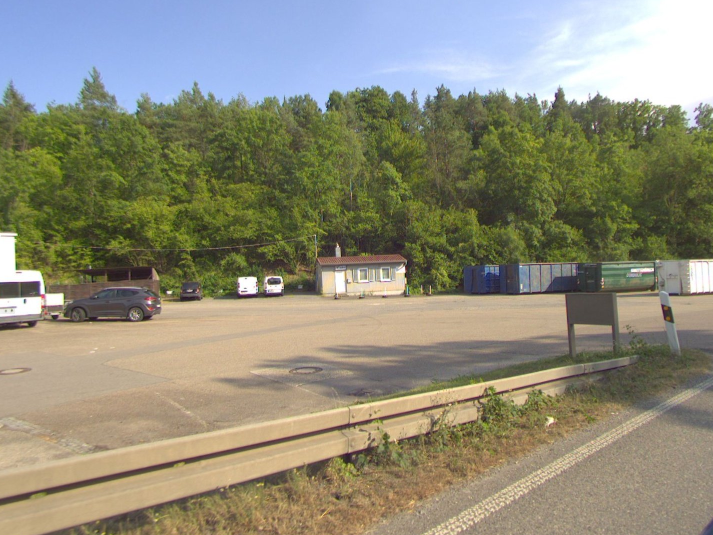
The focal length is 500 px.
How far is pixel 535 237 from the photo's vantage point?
59.5 metres

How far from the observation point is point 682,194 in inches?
2434

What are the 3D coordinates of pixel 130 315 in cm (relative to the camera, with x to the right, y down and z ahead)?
(-1088, 223, 2358)

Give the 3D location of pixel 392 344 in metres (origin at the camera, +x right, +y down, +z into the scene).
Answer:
(1.05, 2.16, 14.53)

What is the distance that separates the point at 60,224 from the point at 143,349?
149 feet

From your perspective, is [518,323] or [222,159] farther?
[222,159]

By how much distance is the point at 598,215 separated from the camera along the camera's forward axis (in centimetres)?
5992

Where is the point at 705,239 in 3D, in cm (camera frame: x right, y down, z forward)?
(4036, -313, 5860)

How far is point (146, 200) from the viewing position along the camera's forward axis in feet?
176

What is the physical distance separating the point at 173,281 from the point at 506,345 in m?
43.6

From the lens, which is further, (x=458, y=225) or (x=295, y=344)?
(x=458, y=225)

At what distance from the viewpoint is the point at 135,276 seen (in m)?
49.6

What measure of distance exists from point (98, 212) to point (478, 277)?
4361 cm

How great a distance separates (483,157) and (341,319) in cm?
4938

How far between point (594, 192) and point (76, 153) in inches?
2352

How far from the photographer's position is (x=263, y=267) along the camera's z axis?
56.1m

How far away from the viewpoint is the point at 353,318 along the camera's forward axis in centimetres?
2296

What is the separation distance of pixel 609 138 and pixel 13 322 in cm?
7949

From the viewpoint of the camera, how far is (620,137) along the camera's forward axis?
7666cm

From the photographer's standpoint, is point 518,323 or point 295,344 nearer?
point 295,344

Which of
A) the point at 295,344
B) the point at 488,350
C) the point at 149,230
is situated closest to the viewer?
the point at 488,350

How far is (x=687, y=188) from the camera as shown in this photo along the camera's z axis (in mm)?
62031

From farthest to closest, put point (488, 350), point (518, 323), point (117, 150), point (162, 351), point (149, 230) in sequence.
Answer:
point (117, 150) → point (149, 230) → point (518, 323) → point (162, 351) → point (488, 350)
